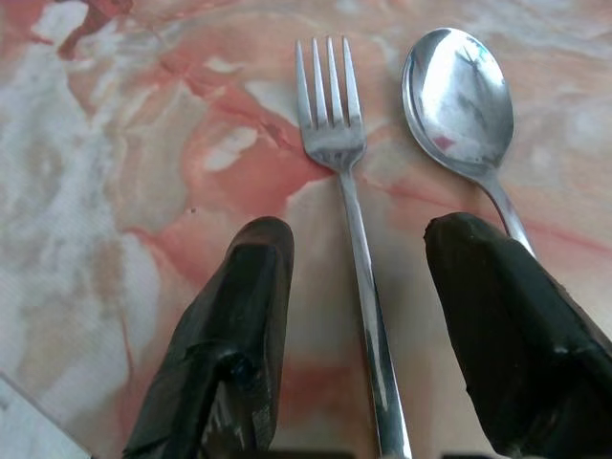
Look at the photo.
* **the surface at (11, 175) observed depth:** 139 millimetres.
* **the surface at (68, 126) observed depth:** 149 millimetres.
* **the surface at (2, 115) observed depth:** 152 millimetres.
